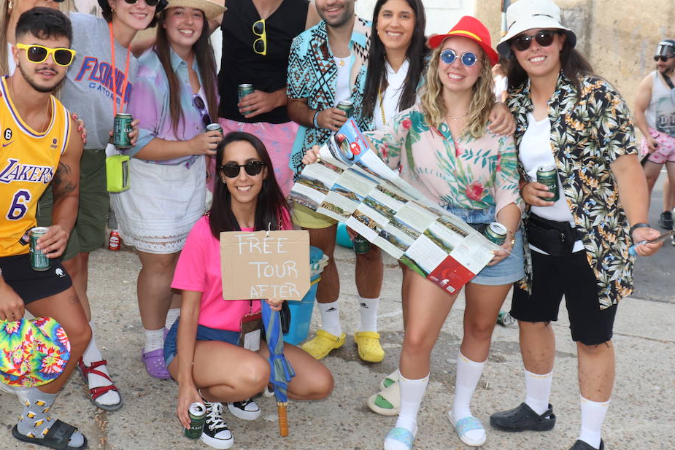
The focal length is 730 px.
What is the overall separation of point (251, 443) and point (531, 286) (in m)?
1.38

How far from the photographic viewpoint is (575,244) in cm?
294

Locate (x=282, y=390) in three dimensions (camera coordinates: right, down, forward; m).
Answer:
(-0.24, 0.73, 3.22)

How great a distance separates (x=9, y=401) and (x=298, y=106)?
2036 mm

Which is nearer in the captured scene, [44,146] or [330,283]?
[44,146]

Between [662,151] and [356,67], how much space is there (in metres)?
4.62

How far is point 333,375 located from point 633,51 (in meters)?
17.8

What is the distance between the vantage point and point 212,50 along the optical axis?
3758 mm

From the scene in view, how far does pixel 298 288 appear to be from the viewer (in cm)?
306

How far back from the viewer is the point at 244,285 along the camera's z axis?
120 inches

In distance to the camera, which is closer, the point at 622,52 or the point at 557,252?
the point at 557,252

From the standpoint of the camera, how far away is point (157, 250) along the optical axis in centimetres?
363

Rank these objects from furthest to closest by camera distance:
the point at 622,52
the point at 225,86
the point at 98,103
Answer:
1. the point at 622,52
2. the point at 225,86
3. the point at 98,103

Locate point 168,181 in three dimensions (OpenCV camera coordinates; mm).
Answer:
(-853, -217, 3622)

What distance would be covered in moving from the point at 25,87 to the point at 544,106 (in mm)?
2024

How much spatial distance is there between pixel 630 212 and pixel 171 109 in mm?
2116

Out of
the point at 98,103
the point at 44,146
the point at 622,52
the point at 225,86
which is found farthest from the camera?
the point at 622,52

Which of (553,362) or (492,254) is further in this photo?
(553,362)

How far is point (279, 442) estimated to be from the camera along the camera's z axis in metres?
3.23

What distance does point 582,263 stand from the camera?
294cm

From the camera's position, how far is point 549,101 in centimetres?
294

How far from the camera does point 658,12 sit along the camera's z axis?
1865 centimetres

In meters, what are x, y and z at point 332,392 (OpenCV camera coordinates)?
(-0.03, 0.85, 3.73)
